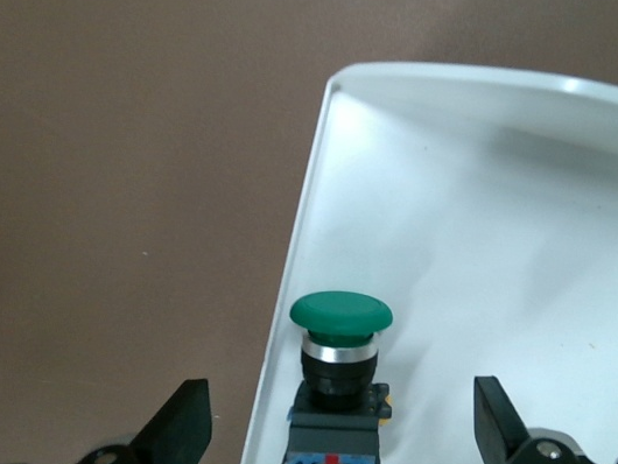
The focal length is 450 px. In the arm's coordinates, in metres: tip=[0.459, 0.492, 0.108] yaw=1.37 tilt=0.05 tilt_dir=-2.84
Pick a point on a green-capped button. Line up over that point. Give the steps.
Green-capped button: pixel (341, 318)
Where the gripper would land: (341, 386)
Offset right in the picture ≈ 0.000 m
Offset up in the picture ≈ 0.025 m
Picture right, in the arm's axes = (cos(yaw), sin(yaw)) = (cos(1.37), sin(1.37)) = (0.199, 0.980)
Picture up, in the arm's axes = (-sin(yaw), cos(yaw)) = (-0.980, 0.199)
Move = offset right * picture right + offset up * picture up = 0.000 * (0.199, 0.980) + 0.025 * (-0.980, 0.199) = (-0.025, 0.005) m
Target = tip + move = (0.459, 0.492) + (-0.025, 0.005) = (0.434, 0.497) m
Length of the move = sqrt((-0.025)^2 + 0.005^2) = 0.025 m
Lined up before moving (within 0.02 m)? 0.025 >= 0.02, so no
